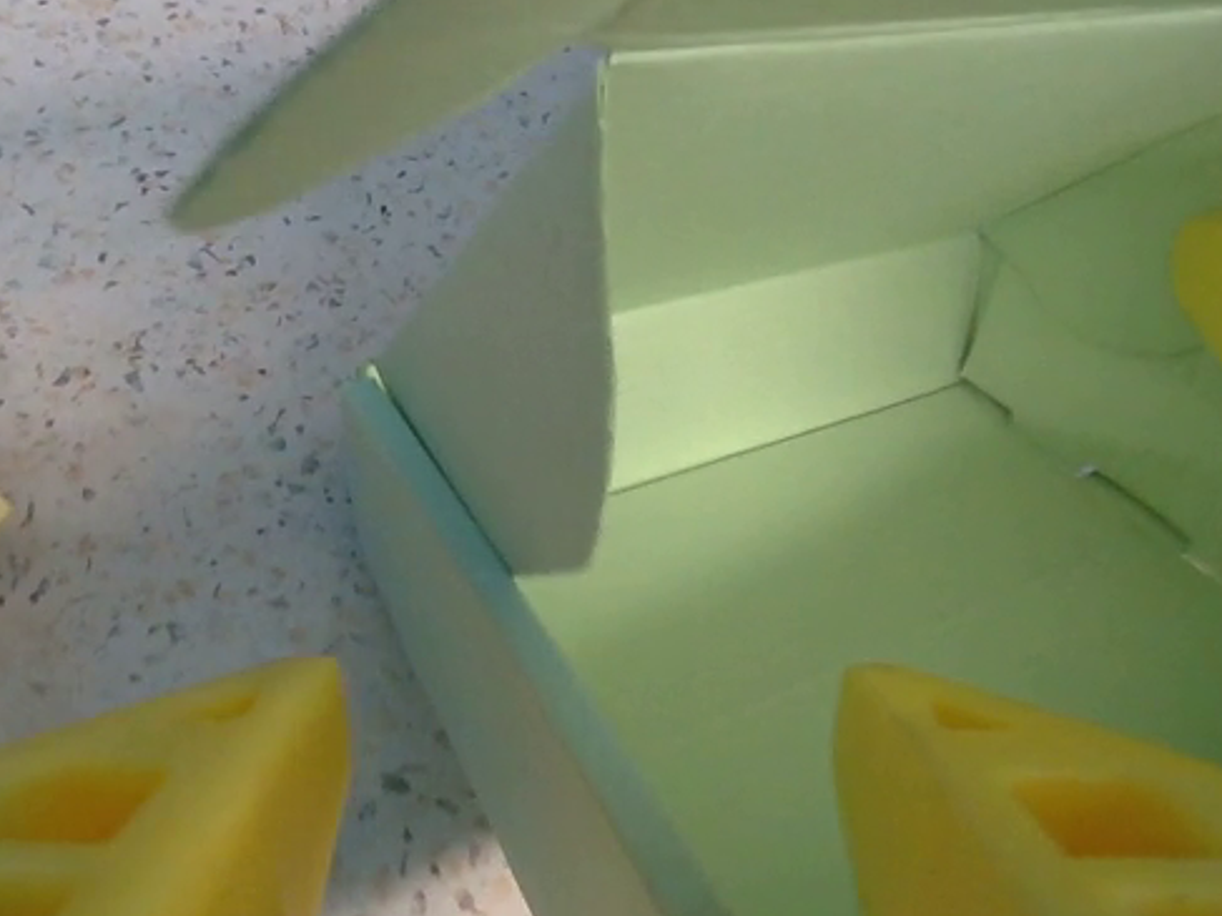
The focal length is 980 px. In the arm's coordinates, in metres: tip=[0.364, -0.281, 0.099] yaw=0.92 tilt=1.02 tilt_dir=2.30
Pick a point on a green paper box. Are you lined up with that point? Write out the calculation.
Green paper box: at (814, 370)
Going straight down, the gripper lands at: (559, 731)
Gap right in the picture ~ 0.069 m
Gap up in the picture ~ 0.084 m
Picture right, in the arm's axes = (cos(yaw), sin(yaw)) = (cos(0.92), sin(0.92)) = (0.606, 0.796)
Picture up, in the arm's axes = (-sin(yaw), cos(yaw)) = (-0.796, 0.606)
Move = gap right * picture right + gap up * picture up = 0.069 * (0.606, 0.796) + 0.084 * (-0.796, 0.606) = (-0.025, 0.106) m
Target = tip + move = (0.364, -0.281) + (-0.025, 0.106) = (0.339, -0.175) m
Distance to move = sqrt((-0.025)**2 + 0.106**2) = 0.109 m
Lined up (within 0.02 m)? 0.109 >= 0.02, so no
